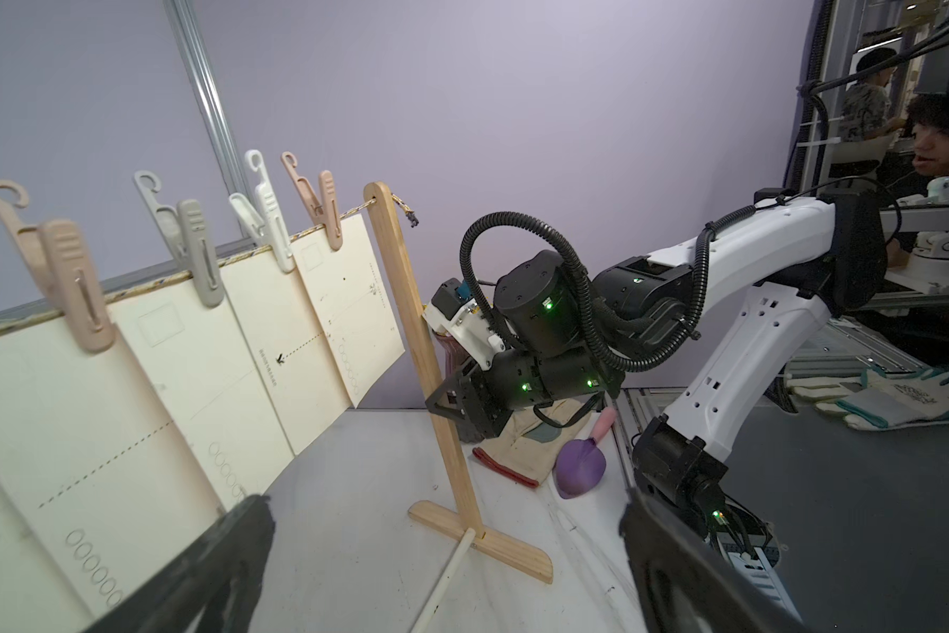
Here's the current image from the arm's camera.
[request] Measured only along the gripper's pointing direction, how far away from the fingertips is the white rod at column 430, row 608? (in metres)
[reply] 0.174
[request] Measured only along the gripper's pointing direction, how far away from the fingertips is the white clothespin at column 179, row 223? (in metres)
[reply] 0.141
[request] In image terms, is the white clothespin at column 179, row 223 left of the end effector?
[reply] Yes.
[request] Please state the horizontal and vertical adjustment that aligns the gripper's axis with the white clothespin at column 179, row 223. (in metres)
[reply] left by 0.155 / up by 0.039
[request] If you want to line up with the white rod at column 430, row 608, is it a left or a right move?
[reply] left
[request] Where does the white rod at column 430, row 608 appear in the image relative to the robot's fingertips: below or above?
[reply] Below.
